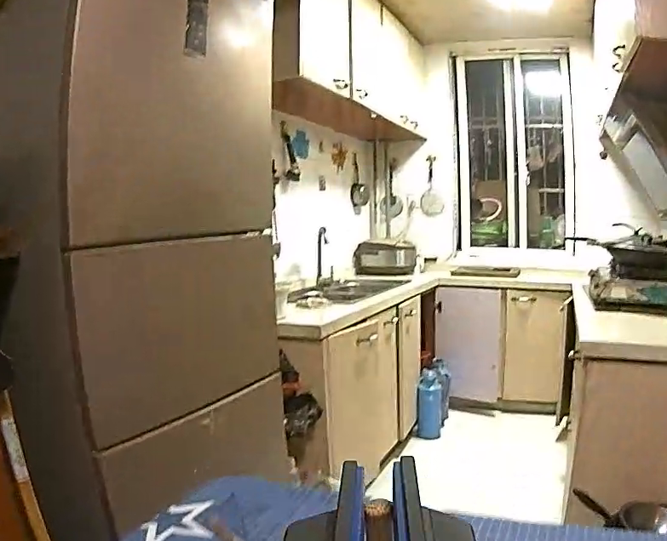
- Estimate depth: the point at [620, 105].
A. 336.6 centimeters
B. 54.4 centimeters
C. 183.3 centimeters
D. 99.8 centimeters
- C
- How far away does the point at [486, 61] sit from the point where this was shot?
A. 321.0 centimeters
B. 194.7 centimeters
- A
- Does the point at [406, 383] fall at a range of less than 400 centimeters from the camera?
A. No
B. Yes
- B
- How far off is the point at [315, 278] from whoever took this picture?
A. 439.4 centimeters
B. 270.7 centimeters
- B
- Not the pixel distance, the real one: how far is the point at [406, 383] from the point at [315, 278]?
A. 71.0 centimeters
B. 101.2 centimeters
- A
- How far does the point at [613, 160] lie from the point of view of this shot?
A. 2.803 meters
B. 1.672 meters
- A
